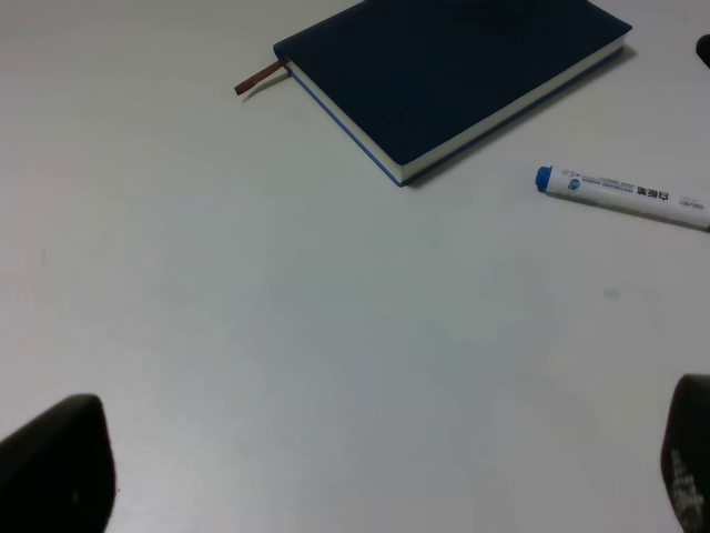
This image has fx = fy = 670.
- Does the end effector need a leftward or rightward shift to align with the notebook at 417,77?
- For the notebook at 417,77, it's right.
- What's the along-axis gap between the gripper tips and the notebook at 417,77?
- Roughly 388 millimetres.
